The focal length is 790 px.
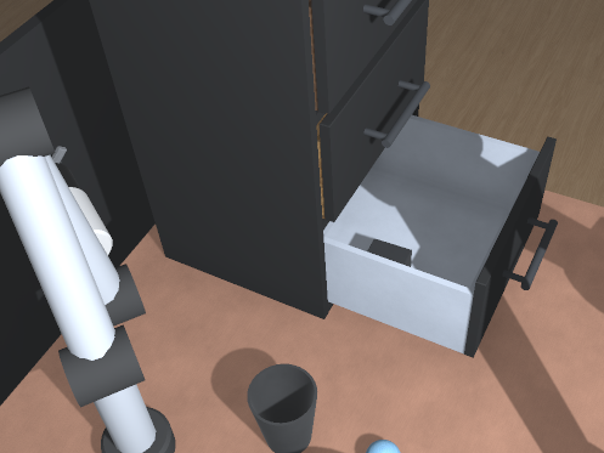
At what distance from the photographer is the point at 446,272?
3.413 feet

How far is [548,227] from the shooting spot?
3.226ft

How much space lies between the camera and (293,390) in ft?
2.930

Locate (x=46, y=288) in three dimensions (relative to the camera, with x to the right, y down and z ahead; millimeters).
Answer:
(-232, 56, 728)

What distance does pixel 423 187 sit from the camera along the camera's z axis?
1149 millimetres

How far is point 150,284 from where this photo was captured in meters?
1.078

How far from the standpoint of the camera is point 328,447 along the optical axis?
35.40 inches

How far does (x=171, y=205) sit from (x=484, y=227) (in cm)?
42.4

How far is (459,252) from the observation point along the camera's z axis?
106.3 centimetres

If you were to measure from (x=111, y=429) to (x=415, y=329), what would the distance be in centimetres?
37.6

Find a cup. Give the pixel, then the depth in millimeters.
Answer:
[283,405], 912 millimeters

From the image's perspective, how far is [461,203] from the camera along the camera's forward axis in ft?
3.685

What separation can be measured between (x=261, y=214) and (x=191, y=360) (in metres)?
0.213

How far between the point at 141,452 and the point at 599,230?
675mm

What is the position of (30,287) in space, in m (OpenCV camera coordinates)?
(-0.424, 0.095, 1.254)
